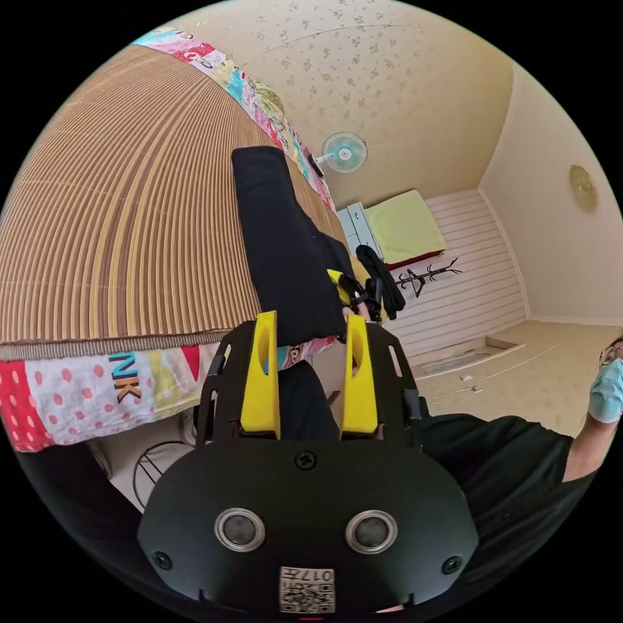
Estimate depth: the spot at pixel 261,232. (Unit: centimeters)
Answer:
approx. 29.4 centimeters
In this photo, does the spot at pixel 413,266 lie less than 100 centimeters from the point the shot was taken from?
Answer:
no
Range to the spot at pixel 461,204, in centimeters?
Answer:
approx. 207.5 centimeters
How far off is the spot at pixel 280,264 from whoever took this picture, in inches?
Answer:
approx. 11.5 inches
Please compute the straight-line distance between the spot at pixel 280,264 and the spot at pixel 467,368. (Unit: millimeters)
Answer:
approx. 2078 millimeters
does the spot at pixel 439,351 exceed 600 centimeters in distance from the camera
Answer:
no
